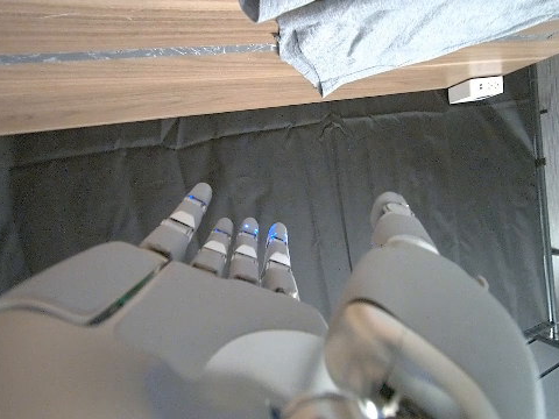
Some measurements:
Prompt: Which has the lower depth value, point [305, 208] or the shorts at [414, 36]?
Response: shorts at [414, 36]

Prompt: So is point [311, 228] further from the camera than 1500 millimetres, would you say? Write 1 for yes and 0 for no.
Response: 0

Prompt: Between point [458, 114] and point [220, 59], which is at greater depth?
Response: point [458, 114]

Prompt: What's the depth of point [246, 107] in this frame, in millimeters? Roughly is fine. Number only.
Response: 599

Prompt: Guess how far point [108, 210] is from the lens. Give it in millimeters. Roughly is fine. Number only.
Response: 533

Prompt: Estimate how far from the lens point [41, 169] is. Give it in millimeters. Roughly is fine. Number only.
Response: 498

